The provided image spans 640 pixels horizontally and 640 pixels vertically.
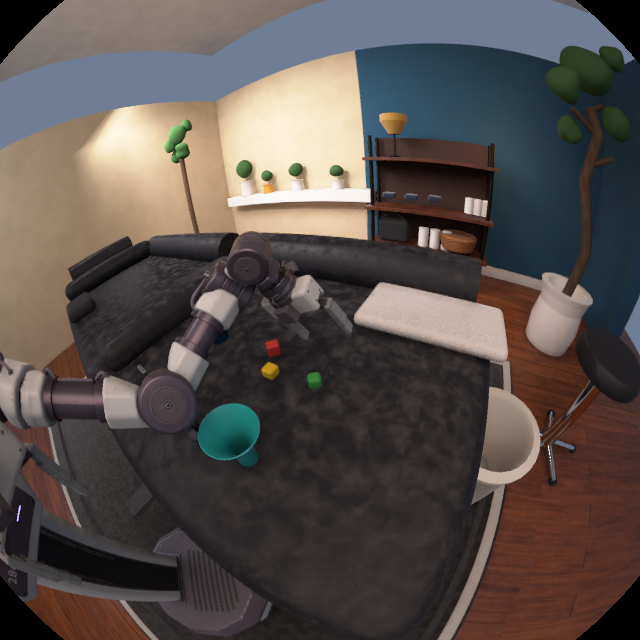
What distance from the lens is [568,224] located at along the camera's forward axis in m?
1.701

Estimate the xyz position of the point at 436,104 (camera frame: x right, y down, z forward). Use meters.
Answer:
(1.341, -2.481, 1.842)

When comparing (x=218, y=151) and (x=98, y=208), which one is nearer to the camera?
(x=98, y=208)

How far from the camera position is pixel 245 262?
35.3cm

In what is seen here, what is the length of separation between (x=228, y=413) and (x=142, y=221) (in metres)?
3.917

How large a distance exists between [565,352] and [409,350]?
2149 mm

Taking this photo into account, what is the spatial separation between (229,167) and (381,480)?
16.369ft

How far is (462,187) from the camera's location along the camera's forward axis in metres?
2.064

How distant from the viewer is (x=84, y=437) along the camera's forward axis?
1138 millimetres

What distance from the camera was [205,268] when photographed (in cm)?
108.5

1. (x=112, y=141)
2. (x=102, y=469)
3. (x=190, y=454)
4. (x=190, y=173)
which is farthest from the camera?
(x=190, y=173)

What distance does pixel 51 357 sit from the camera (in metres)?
1.937

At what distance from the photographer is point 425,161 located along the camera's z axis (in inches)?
72.10

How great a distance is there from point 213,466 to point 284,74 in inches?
172.24

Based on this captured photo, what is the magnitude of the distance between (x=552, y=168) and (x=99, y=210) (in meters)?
5.729

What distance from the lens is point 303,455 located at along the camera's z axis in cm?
43.3

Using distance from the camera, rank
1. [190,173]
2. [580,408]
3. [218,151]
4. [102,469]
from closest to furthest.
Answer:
[580,408]
[102,469]
[190,173]
[218,151]

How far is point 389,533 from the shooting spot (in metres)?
0.288

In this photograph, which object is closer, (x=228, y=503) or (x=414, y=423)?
(x=228, y=503)

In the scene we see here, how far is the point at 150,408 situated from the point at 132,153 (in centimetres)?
413.2

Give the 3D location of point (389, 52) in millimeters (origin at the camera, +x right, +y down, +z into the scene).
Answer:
(840, -3234, 1619)

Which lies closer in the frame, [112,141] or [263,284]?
[263,284]

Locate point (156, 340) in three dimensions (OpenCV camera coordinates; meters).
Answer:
(-0.602, 0.075, 0.770)
